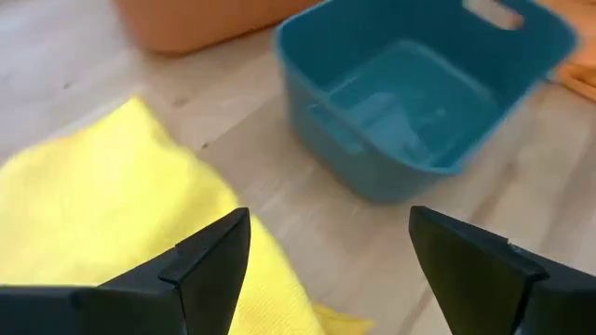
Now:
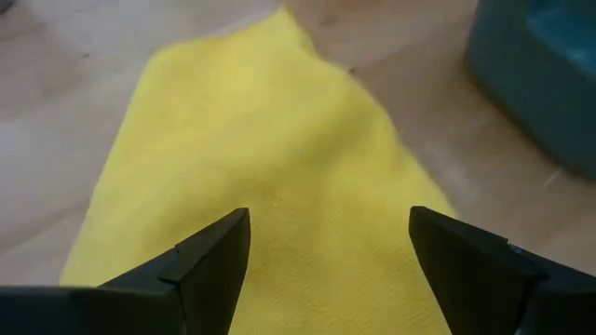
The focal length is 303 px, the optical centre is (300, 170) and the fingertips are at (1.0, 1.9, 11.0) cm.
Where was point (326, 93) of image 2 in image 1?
[178, 179]
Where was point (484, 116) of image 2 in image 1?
[310, 166]
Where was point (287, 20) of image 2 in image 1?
[139, 109]
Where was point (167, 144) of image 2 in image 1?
[30, 252]
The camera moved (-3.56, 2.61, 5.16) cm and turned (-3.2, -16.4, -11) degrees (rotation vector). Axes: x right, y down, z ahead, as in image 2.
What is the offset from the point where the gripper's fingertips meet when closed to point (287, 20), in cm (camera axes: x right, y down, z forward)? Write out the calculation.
Match in image 1: (139, 109)
Lens distortion: small
Without the rotation = (139, 109) rotated by (3.2, 16.4, 11) degrees = (250, 78)
Shift in y = 78 - 20 = 58 px
Pixels from centre = 78 - 170 = -92 px
Depth = (focal length · move down - pixels from centre · move ahead) / shift = (303 · 2.61 - (-92) · 5.16) / 58 = (790.83 - (-474.72)) / 58 = 1265.55 / 58 = 21.8 cm
Right of the camera = (x - centre x) · depth / focal length = (287 - 300) · 21.8 / 303 = -0.9 cm
Down from the camera = (y - centre y) · depth / focal length = (20 - 170) · 21.8 / 303 = -10.8 cm
Offset = (right, down, depth) - fingertips = (-0.9, -10.8, 21.8) - (1.0, 1.9, 11.0) = (-1.9, -12.7, 10.8) cm
Is that point where the fingertips would close? no
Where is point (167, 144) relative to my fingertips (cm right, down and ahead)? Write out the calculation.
Match in image 1: (30, 252)
Lens distortion: small
Without the rotation = (30, 252) rotated by (3.2, 16.4, 11) degrees = (151, 186)
Shift in y = 186 - 144 = 42 px
Pixels from centre = 186 - 170 = 16 px
Depth = (focal length · move down - pixels from centre · move ahead) / shift = (303 · 2.61 - 16 · 5.16) / 42 = (790.83 - 82.56) / 42 = 708.27 / 42 = 16.9 cm
Right of the camera = (x - centre x) · depth / focal length = (167 - 300) · 16.9 / 303 = -7.4 cm
Down from the camera = (y - centre y) · depth / focal length = (144 - 170) · 16.9 / 303 = -1.5 cm
Offset = (right, down, depth) - fingertips = (-7.4, -1.5, 16.9) - (1.0, 1.9, 11.0) = (-8.4, -3.4, 5.9) cm
Is that point where the fingertips would close? no
